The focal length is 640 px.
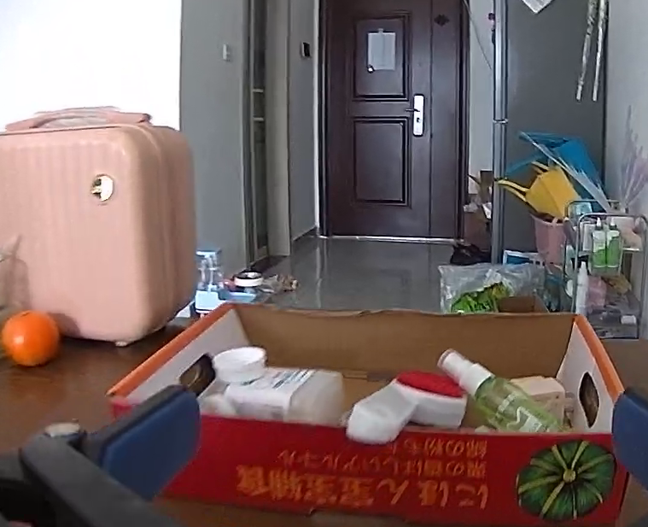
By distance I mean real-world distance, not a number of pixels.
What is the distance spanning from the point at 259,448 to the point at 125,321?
0.340 m

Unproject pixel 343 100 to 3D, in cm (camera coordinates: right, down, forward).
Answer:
(13.8, -126.7, 485.3)

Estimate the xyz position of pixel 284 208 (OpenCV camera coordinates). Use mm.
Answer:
(-268, -366, 4293)

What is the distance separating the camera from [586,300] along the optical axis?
6.547ft

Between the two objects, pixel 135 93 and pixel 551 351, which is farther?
pixel 135 93

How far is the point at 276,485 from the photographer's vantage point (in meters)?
0.376

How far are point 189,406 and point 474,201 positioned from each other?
4425mm

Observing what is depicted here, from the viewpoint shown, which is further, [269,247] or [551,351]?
[269,247]

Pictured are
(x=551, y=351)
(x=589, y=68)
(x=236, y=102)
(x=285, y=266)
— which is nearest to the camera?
(x=551, y=351)

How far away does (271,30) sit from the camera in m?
4.140

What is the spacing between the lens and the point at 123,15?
9.269 ft

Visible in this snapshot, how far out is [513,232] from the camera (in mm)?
3050

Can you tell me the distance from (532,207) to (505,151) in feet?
1.372

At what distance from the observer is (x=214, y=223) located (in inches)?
134.03

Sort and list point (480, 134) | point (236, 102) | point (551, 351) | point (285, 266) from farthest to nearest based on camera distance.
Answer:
point (480, 134)
point (285, 266)
point (236, 102)
point (551, 351)

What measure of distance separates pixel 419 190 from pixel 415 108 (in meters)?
0.642

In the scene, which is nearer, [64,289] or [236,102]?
[64,289]

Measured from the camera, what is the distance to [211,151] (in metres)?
3.294

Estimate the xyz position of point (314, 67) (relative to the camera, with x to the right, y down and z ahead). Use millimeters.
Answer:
(-96, -1526, 4833)

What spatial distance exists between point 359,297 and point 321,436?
316.9 cm

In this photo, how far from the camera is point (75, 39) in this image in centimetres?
291.6

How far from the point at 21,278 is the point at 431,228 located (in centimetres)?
439.8

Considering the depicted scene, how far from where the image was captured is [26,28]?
2977 millimetres
